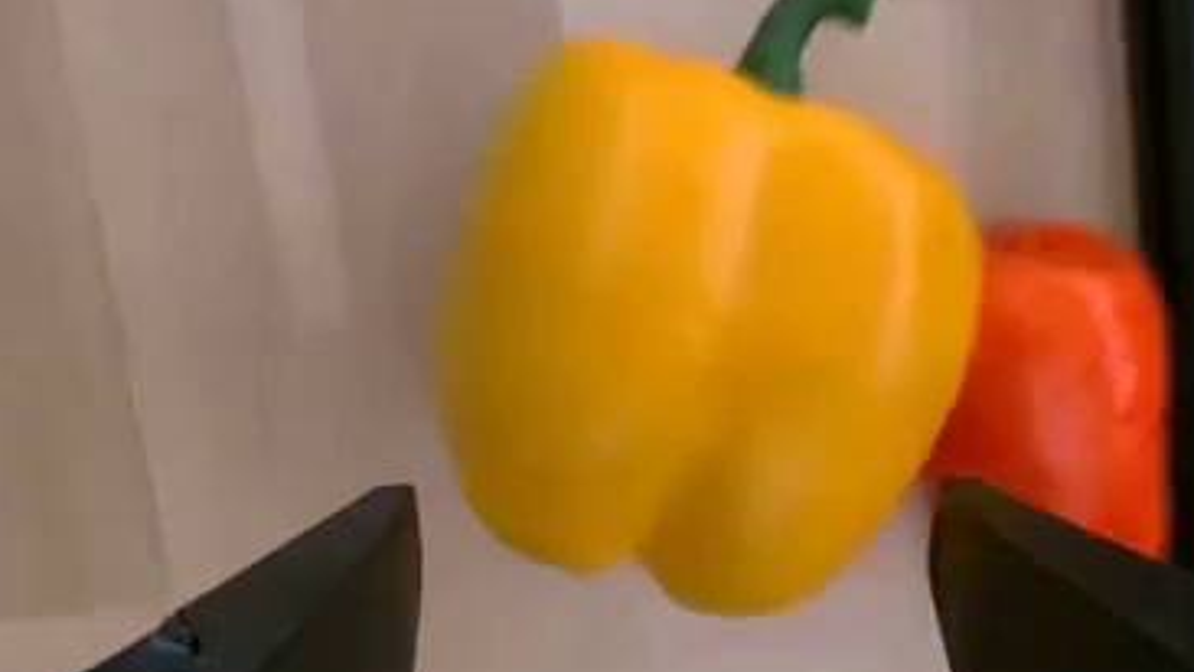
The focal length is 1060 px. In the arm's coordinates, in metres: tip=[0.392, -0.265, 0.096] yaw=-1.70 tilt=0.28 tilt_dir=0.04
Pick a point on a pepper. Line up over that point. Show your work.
Pepper: pixel (712, 370)
Spot straight below the gripper: (653, 503)
Gap right in the picture ≈ 0.007 m
Gap up in the picture ≈ 0.018 m
Picture right, in the arm's axes = (cos(yaw), sin(yaw)) = (cos(-1.70), sin(-1.70)) = (-0.129, -0.992)
Picture up, in the arm's axes = (-sin(yaw), cos(yaw)) = (0.992, -0.129)
Move = gap right × picture right + gap up × picture up = 0.007 × (-0.129, -0.992) + 0.018 × (0.992, -0.129) = (0.017, -0.009) m
New position = tip + move = (0.392, -0.265) + (0.017, -0.009) = (0.409, -0.274) m
Length of the move = √(0.017² + (-0.009)²) = 0.019 m
Lined up to begin with (within 0.02 m)? 0.019 < 0.02, so yes
